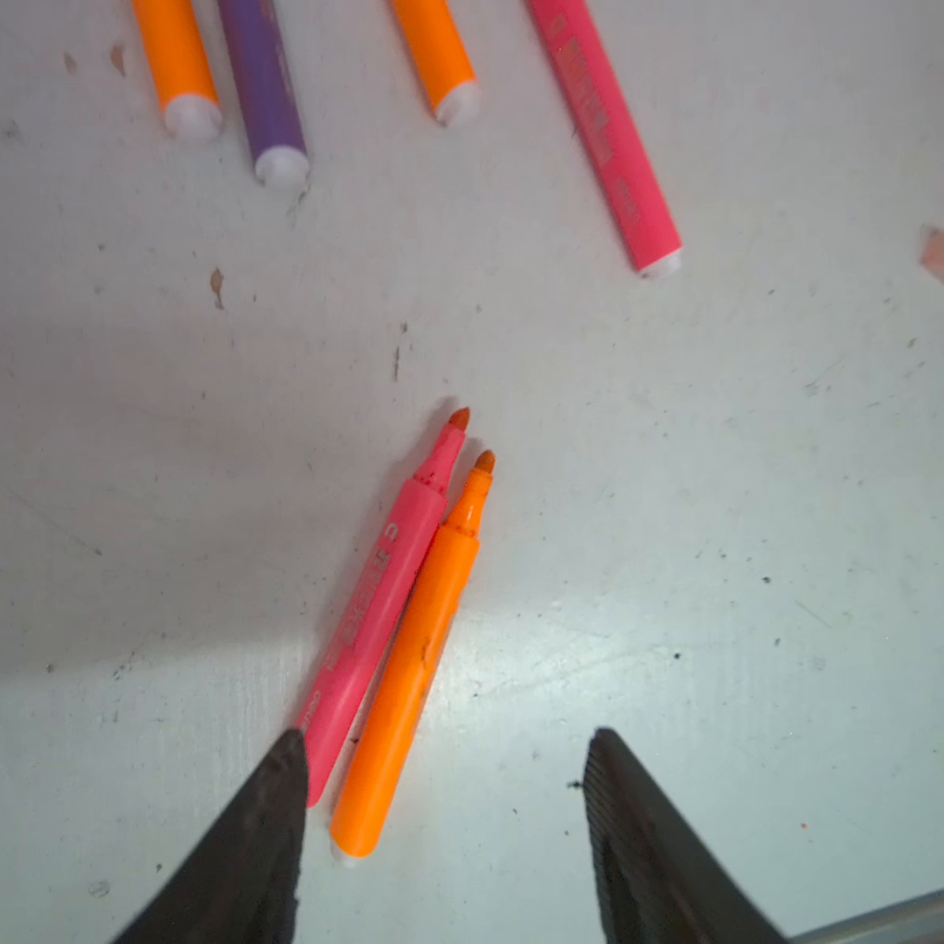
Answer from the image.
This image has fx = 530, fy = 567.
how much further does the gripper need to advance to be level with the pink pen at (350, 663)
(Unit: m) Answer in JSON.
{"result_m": 0.052}
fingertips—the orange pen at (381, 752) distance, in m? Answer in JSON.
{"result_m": 0.071}
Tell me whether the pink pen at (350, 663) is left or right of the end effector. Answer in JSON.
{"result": "left"}
